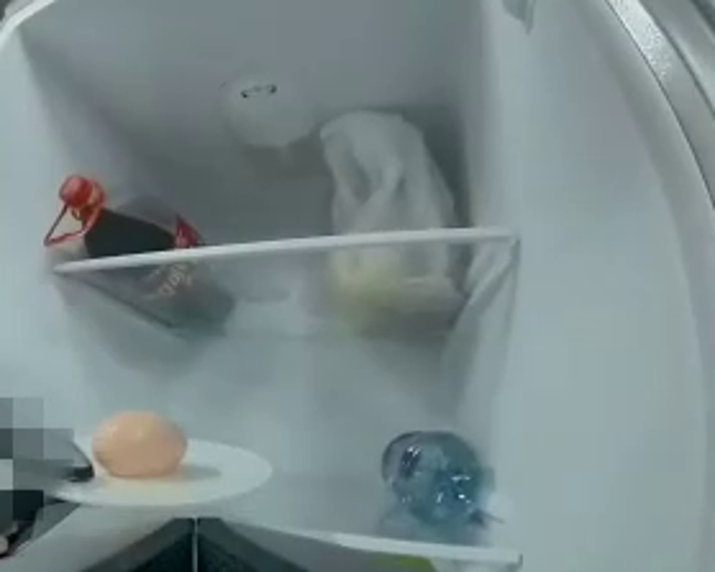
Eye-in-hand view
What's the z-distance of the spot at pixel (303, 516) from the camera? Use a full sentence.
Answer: The spot at pixel (303, 516) appears at a camera distance of 18.1 inches.
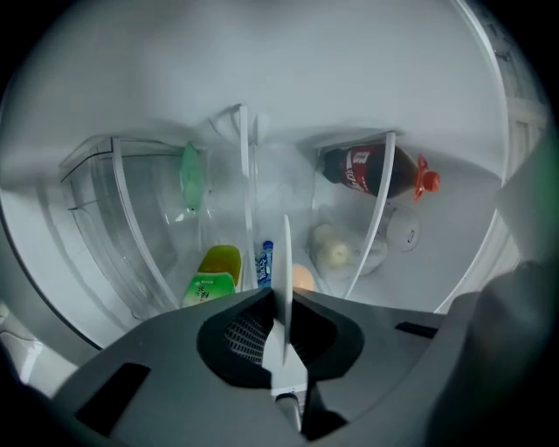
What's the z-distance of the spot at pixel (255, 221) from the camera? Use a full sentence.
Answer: The spot at pixel (255, 221) appears at a camera distance of 17.8 inches.
